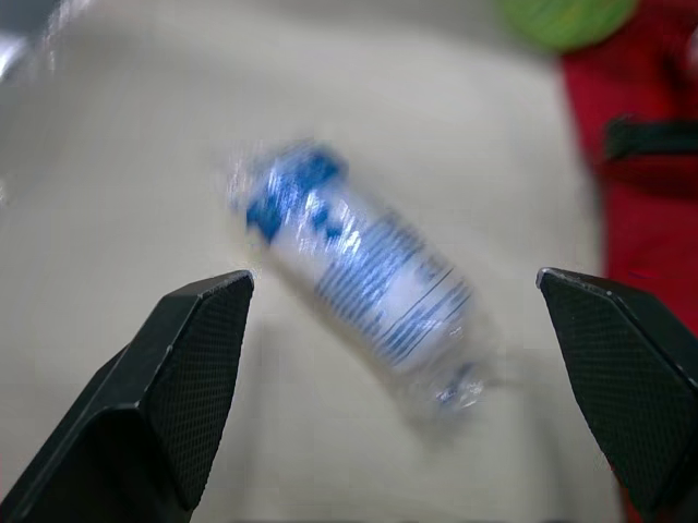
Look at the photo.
Of point (155, 327) and the bottle at (360, 289), which lies nearer to the camera?
Point (155, 327), I think.

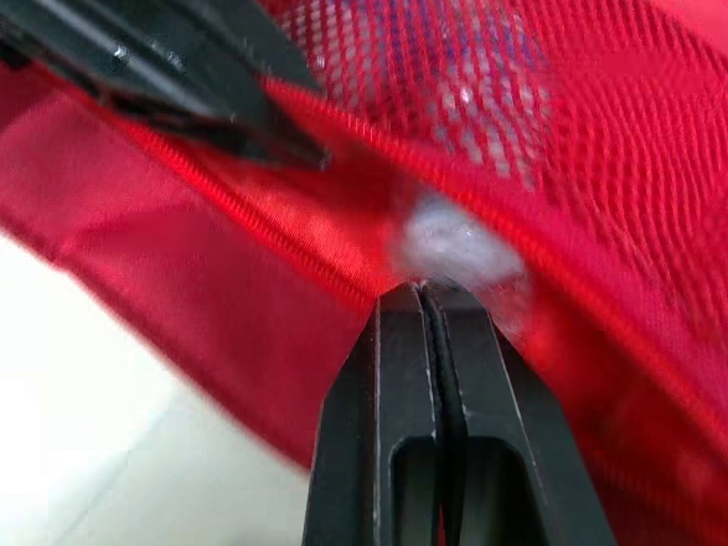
Of point (259, 360) and point (686, 113), which lies nearer to the camera?
Point (259, 360), I think.

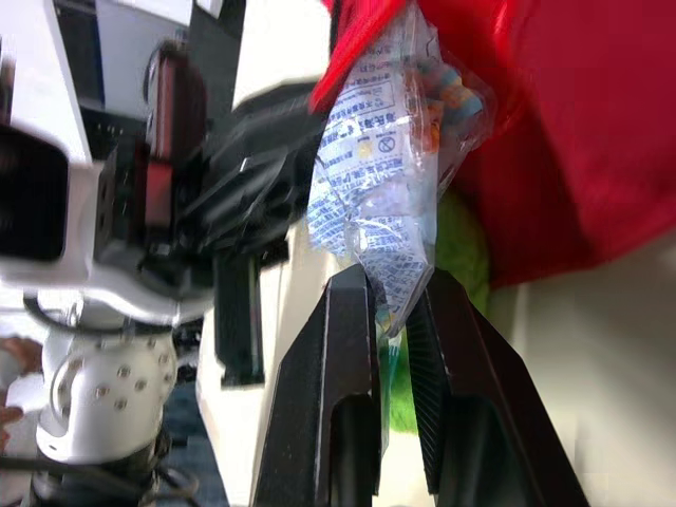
Of point (434, 353) and point (184, 107), which lies nearer to the camera?
Point (434, 353), I think.

